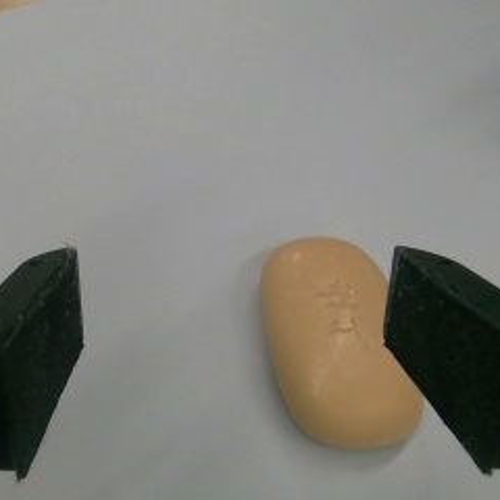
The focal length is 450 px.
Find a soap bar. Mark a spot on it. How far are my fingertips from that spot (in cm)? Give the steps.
Where the fingertips would meet: pixel (226, 280), depth ≈ 11.4 cm
Soap bar: pixel (351, 394), depth ≈ 16.1 cm
Ahead = object depth - fingertip depth = 16.1 - 11.4 = 4.7 cm
Right of the fingertips ≈ 4.9 cm
Down from the fingertips ≈ 4.4 cm
Straight-line distance = sqrt(ahead^2 + right^2 + down^2) = sqrt(4.7^2 + 4.9^2 + 4.4^2) = 8.1 cm
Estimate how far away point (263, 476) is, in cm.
16.5
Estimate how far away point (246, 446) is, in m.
0.171
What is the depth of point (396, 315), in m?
0.096
